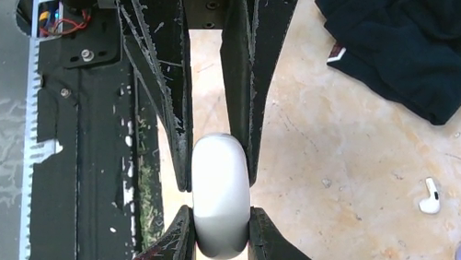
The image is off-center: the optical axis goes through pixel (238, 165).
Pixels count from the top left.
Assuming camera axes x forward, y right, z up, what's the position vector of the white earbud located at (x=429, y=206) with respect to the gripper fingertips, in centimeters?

(17.2, 17.5, -1.6)

